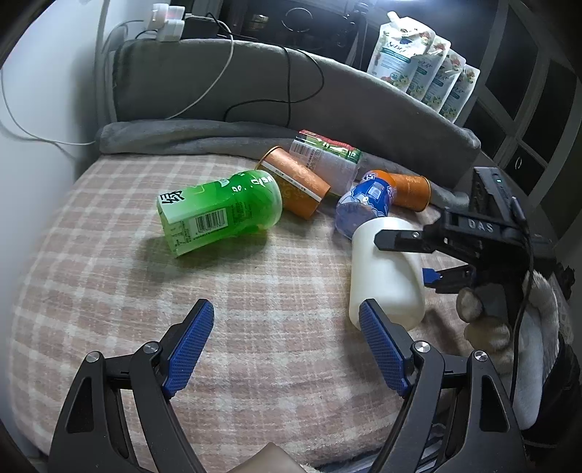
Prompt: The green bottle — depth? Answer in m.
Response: 0.19 m

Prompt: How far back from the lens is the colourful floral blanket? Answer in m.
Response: There isn't a colourful floral blanket in this view.

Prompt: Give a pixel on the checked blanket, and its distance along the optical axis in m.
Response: (255, 291), 0.20 m

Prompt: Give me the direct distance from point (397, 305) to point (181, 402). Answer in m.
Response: 0.18 m

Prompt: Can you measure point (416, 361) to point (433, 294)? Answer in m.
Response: 0.25 m

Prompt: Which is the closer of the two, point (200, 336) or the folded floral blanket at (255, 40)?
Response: I'd need a view that shows the folded floral blanket, and this one doesn't.

